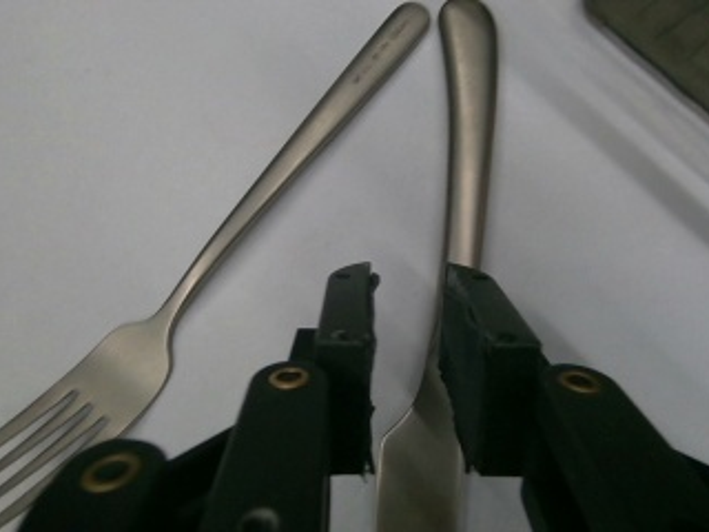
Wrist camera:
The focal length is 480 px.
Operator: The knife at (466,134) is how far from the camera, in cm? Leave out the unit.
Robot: 14.7
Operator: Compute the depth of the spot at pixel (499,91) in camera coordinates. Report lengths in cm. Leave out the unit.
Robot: 15.0
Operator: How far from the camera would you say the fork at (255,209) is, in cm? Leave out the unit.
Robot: 14.3
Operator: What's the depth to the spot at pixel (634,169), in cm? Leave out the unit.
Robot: 14.1
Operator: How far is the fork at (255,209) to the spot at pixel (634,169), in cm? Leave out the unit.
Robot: 11.2
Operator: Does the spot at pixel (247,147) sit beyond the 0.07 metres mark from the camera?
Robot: Yep.
